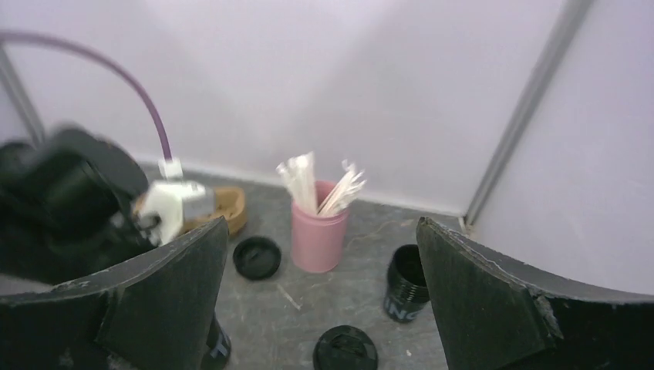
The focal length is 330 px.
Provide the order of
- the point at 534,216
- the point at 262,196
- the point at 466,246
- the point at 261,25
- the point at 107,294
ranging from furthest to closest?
the point at 262,196 → the point at 261,25 → the point at 534,216 → the point at 466,246 → the point at 107,294

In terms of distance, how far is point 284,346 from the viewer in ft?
1.813

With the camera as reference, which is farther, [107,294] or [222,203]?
[222,203]

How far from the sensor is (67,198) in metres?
0.223

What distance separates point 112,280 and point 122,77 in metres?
0.885

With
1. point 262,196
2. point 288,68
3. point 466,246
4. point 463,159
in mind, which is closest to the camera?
point 466,246

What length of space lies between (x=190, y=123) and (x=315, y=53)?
0.372m

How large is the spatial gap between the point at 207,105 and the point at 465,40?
58.3cm

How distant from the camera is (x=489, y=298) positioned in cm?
8.4

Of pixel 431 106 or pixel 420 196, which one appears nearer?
pixel 431 106

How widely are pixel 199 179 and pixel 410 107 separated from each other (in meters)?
0.562

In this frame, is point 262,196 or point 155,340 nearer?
point 155,340

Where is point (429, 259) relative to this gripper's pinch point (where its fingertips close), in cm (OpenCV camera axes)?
(4.3, 1.2, -1.8)

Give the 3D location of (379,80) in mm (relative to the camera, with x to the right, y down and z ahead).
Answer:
(114, -224, 705)

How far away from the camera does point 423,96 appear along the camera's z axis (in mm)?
710

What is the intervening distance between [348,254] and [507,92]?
469 mm

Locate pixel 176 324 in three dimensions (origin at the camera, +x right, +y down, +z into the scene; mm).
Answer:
(-44, 41, 98)

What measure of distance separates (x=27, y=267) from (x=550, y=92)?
0.775 metres

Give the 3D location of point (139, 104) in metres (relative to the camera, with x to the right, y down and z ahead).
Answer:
(-0.465, -0.205, 0.830)

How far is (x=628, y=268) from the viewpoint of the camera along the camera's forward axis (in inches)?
15.34

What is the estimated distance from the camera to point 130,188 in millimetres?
245

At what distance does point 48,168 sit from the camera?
0.704 ft

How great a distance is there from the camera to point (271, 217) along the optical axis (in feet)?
2.581

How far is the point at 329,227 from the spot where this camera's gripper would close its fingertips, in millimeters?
450

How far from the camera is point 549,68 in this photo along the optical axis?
2.011ft

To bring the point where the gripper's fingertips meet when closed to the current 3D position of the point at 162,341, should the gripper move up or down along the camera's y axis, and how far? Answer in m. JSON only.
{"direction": "down", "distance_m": 0.025}

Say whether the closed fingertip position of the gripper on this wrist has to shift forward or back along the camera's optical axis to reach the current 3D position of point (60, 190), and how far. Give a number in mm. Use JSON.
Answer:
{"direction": "forward", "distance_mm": 71}
